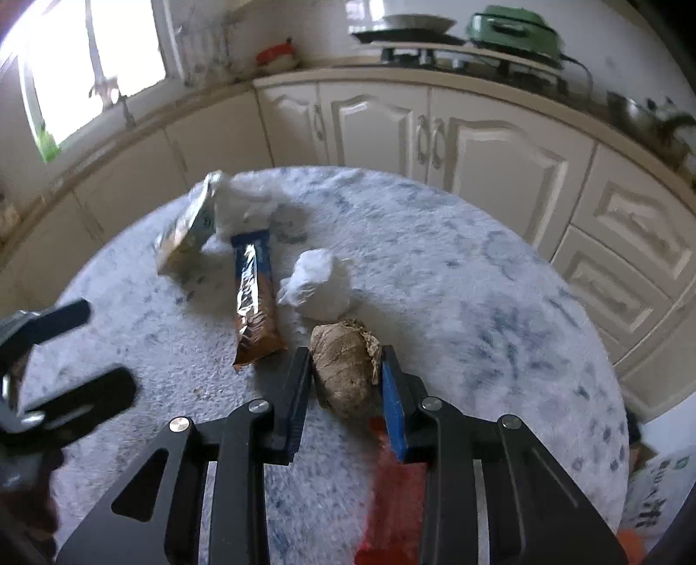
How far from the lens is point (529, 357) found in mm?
114

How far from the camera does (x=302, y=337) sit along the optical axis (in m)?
0.140

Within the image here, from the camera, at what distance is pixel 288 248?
0.623 ft

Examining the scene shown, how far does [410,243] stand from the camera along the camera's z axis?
179mm

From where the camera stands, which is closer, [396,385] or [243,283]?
[396,385]

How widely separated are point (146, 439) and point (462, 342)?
0.184 m

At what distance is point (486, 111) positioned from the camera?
426mm

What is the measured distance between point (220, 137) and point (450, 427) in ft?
3.853

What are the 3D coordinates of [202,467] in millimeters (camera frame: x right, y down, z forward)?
(-43, 57, 61)

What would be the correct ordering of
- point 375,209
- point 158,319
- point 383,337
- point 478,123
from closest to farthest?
point 383,337, point 158,319, point 375,209, point 478,123

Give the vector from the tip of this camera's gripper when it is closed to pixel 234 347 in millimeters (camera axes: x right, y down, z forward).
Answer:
(-62, -1, 12)

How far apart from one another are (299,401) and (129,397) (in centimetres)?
12.9

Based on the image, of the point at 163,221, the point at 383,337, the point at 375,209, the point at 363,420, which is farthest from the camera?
the point at 163,221

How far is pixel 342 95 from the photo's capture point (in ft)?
2.156

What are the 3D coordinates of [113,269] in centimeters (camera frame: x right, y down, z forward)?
(-24.5, -1.6, 21.1)

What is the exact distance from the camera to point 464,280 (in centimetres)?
15.3

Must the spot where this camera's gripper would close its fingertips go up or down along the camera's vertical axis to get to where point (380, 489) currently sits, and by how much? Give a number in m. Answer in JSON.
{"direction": "down", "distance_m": 0.047}

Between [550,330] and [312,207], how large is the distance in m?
0.202

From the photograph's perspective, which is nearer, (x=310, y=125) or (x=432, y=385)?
(x=432, y=385)

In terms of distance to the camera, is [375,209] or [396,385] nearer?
[396,385]

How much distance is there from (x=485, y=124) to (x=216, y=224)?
57.3 cm

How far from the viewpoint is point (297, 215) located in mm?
217

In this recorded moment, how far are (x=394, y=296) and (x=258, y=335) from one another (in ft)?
0.255

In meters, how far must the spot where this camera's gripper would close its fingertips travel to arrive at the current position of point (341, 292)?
0.033

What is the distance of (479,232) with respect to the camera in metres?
0.181

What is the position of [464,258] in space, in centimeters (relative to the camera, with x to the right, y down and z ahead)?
(8.1, -1.7, 16.5)

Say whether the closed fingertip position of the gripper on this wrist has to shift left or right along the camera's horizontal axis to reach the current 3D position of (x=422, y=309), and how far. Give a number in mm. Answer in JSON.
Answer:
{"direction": "right", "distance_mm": 44}
